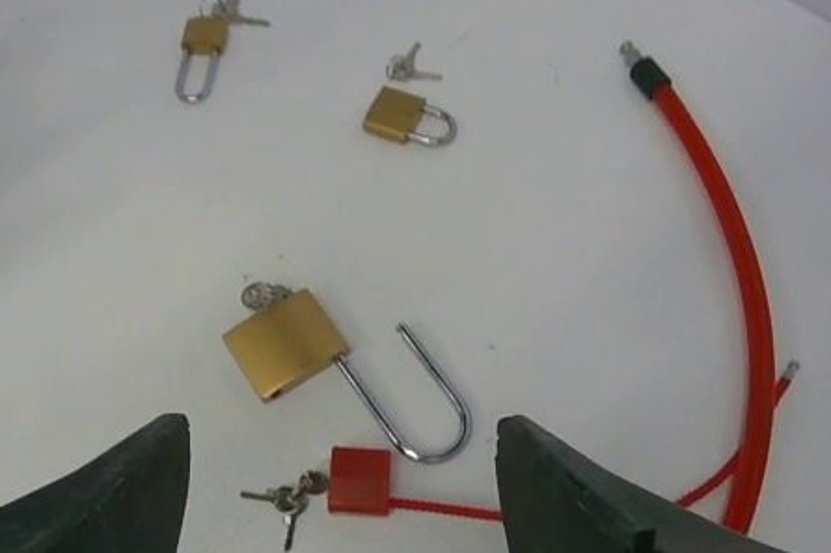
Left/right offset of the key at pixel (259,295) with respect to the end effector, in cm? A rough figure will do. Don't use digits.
left by five centimetres
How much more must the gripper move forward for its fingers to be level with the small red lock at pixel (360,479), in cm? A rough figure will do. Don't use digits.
ten centimetres
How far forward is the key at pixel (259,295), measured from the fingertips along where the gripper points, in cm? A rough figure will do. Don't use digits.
twenty-one centimetres
